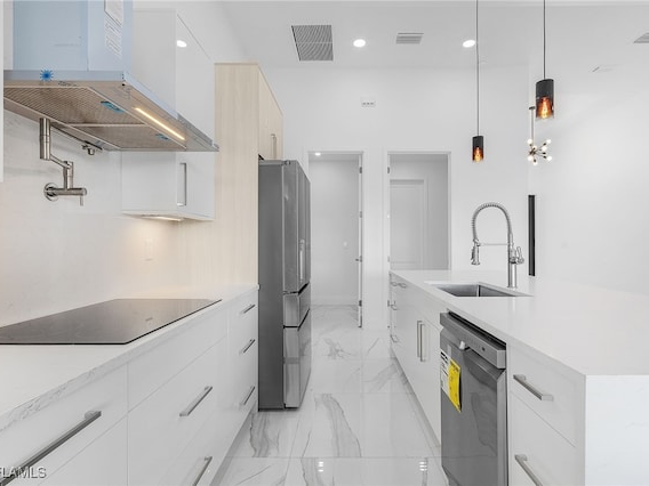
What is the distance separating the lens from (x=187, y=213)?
2.04m

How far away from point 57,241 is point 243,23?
3.23 meters

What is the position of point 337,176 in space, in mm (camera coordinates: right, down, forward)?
(243, -1210, 6844)

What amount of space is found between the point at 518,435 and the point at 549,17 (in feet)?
13.6

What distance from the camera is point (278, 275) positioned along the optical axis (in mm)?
2494

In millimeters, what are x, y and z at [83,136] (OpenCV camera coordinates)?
(-1039, -462, 1659)

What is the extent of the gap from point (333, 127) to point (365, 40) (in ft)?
3.52

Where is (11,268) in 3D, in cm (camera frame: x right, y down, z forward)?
(-106, 9, 131)

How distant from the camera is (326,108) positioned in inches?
191

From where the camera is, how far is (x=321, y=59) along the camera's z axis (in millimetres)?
4646

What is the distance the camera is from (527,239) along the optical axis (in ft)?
15.9

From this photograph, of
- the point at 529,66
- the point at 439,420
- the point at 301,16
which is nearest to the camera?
the point at 439,420

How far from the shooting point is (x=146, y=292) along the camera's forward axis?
2157 mm

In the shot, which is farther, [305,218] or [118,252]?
[305,218]

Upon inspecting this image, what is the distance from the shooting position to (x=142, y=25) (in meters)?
1.80

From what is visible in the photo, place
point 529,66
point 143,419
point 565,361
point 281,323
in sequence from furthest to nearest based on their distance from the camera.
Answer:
point 529,66
point 281,323
point 143,419
point 565,361

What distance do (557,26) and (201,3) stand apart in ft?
11.3

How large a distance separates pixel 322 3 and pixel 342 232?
156 inches

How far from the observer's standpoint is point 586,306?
1515 millimetres

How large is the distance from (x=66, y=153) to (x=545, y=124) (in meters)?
7.77

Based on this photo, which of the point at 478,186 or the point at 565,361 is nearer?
the point at 565,361

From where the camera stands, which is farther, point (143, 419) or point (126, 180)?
point (126, 180)

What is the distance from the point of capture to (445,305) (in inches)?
68.6
